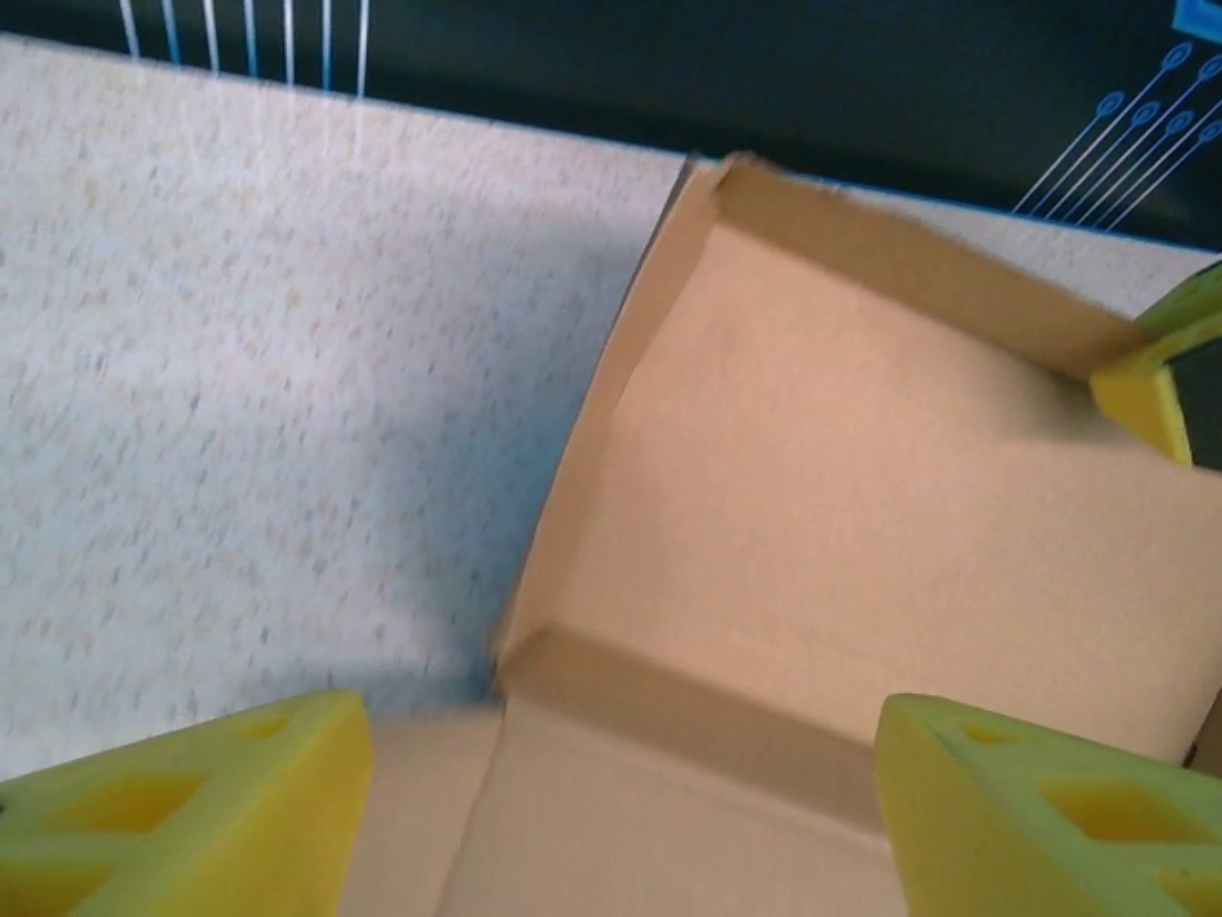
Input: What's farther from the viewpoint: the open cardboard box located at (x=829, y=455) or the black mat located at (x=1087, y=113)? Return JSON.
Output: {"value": "black mat"}
